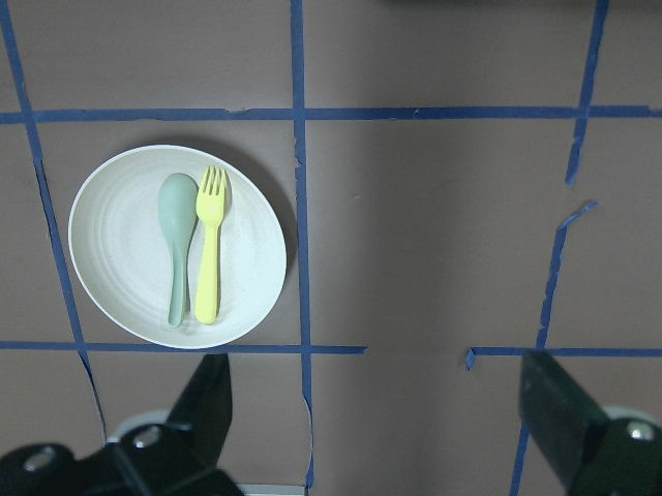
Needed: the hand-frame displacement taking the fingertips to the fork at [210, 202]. 132 mm to the left, then 21 mm up, then 275 mm forward
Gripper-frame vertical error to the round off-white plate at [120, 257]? 36 mm down
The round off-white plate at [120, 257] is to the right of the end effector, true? no
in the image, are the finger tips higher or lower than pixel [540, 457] higher
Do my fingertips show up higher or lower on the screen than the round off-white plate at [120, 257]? lower
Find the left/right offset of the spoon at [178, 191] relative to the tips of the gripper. 162 mm to the left
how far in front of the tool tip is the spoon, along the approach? approx. 283 mm
